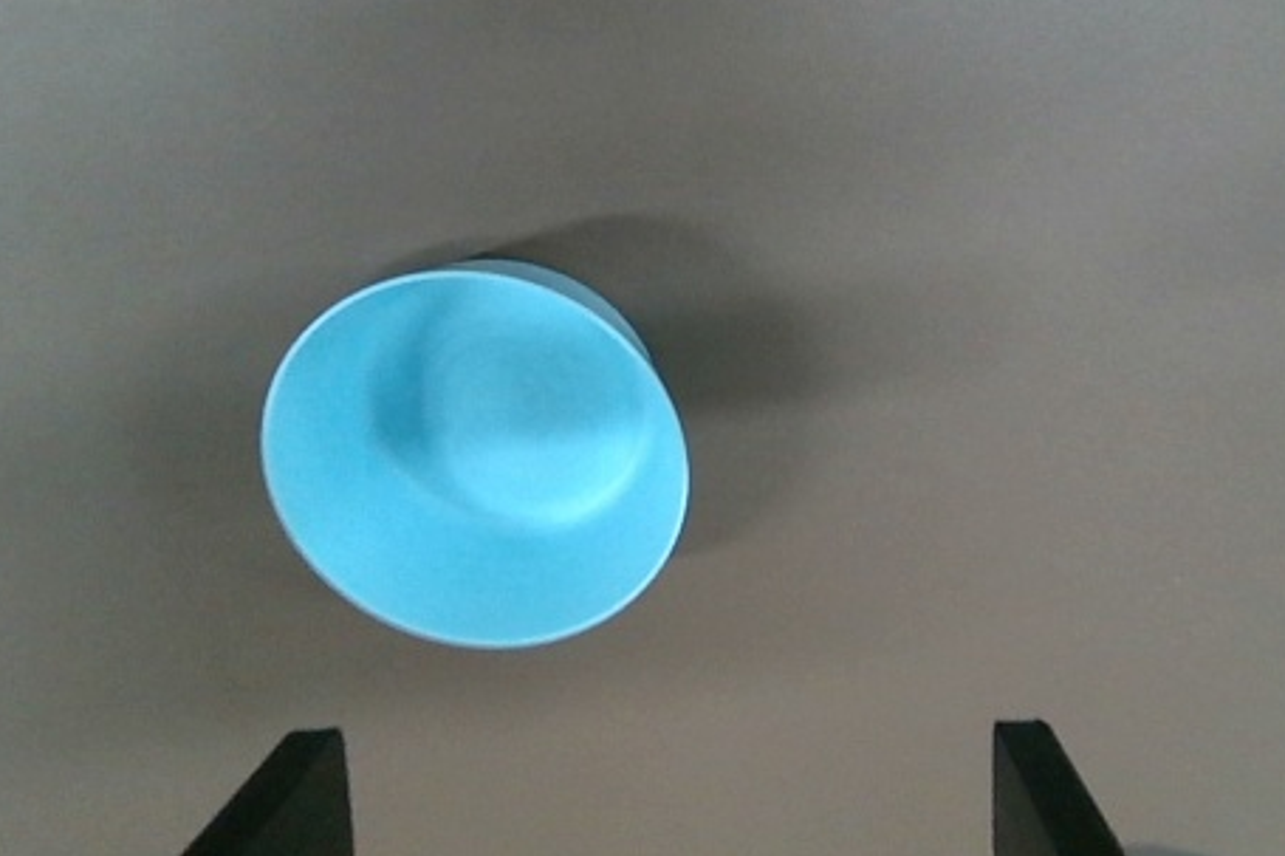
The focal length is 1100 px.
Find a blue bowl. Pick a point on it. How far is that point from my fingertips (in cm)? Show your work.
Where the fingertips would meet: at (672, 744), depth ≈ 16.4 cm
Blue bowl: at (470, 428), depth ≈ 35.5 cm
Ahead = object depth - fingertip depth = 35.5 - 16.4 = 19.1 cm
Right of the fingertips ≈ -7.8 cm
Down from the fingertips ≈ -3.3 cm
Straight-line distance = sqrt(ahead^2 + right^2 + down^2) = sqrt(19.1^2 + (-7.8)^2 + (-3.3)^2) = 20.9 cm
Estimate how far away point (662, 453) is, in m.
0.342
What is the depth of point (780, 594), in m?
0.379
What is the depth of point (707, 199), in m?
0.325
